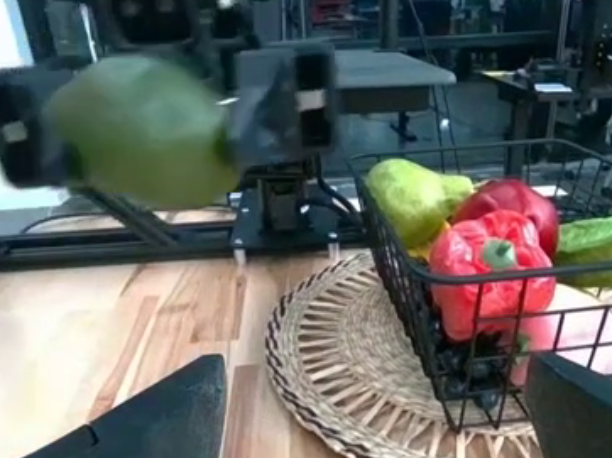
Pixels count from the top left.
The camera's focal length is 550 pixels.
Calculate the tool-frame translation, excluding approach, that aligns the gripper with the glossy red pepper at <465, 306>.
Right 0.066 meters, down 0.069 meters.
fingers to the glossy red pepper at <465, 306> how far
0.215 meters.
